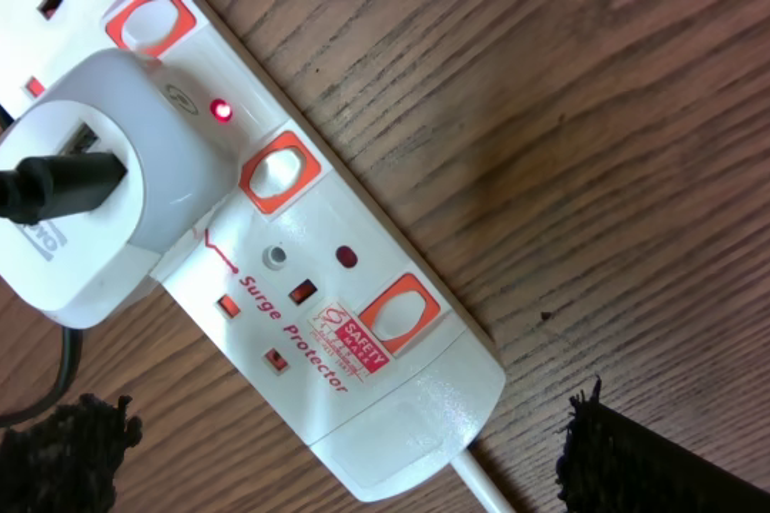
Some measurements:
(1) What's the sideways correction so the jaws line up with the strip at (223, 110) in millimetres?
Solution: left: 36 mm
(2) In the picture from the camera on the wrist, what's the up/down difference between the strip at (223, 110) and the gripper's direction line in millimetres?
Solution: up: 54 mm
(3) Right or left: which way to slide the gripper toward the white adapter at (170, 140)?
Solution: left
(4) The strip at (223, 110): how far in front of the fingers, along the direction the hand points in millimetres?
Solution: 64 mm
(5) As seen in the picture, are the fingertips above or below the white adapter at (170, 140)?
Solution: below
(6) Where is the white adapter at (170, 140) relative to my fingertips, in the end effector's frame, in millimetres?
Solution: left: 40 mm, up: 52 mm, forward: 32 mm
